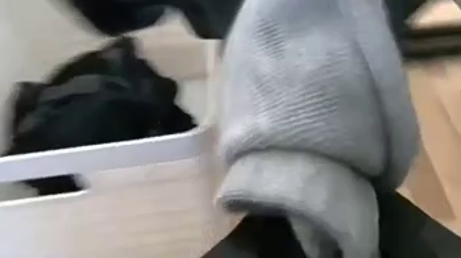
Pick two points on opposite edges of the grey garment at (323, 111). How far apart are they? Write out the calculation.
True span ~ 3.8 cm
Edge pixels: (223, 108), (414, 114)
Span in the image = sqrt((414 - 223)**2 + (114 - 108)**2) = 191 px
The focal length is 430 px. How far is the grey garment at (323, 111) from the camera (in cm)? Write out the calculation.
Distance from the camera = focal length * true span / span in the image = 430 * 3.8 / 191 = 8.6 cm
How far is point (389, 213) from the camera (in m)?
0.077
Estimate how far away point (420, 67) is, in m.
0.695
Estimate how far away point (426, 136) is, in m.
0.584
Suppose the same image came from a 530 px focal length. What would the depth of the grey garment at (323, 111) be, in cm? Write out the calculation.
Distance from the camera = focal length * true span / span in the image = 530 * 3.8 / 191 = 10.5 cm
